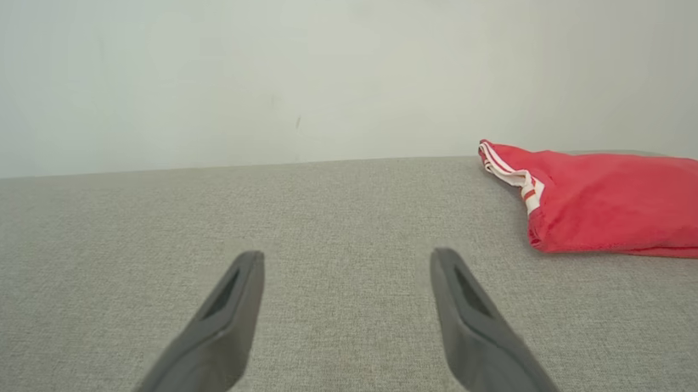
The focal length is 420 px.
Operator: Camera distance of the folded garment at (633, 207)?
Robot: about 30.1 cm
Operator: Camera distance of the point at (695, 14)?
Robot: about 54.7 cm
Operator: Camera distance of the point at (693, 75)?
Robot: about 57.6 cm
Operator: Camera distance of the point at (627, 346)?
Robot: about 22.4 cm
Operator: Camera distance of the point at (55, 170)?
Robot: about 73.2 cm
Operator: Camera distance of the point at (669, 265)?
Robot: about 28.0 cm
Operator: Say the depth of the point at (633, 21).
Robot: about 55.9 cm
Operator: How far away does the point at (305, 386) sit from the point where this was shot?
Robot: about 21.9 cm
